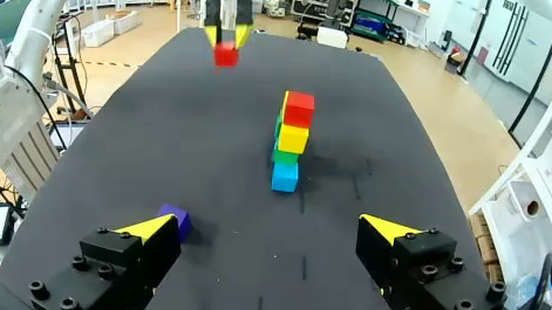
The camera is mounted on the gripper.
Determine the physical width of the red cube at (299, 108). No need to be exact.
Around 33 millimeters, I'd say.
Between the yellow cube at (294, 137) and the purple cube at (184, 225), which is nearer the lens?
The purple cube, I think.
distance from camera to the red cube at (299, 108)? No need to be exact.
Its depth is about 273 millimeters.
